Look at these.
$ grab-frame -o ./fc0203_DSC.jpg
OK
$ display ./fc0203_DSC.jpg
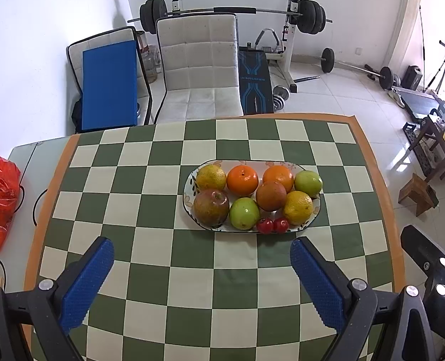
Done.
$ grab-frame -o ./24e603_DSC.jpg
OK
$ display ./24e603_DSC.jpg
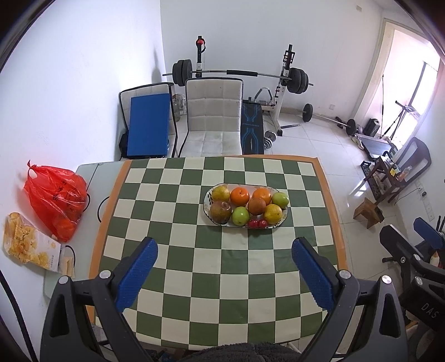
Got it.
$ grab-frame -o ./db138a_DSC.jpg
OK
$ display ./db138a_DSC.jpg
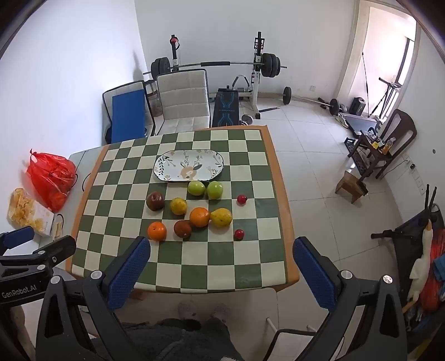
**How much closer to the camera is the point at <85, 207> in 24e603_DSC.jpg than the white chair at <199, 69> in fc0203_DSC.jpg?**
0.497 metres

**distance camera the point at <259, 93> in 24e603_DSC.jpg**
1.936 metres

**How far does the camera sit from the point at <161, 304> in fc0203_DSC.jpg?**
0.333 metres

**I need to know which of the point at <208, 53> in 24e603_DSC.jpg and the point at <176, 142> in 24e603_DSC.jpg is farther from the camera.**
the point at <208, 53> in 24e603_DSC.jpg

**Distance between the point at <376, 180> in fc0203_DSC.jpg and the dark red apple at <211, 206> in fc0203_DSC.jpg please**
0.432 metres

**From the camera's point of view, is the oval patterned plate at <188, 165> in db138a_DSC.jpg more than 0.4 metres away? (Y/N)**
Y

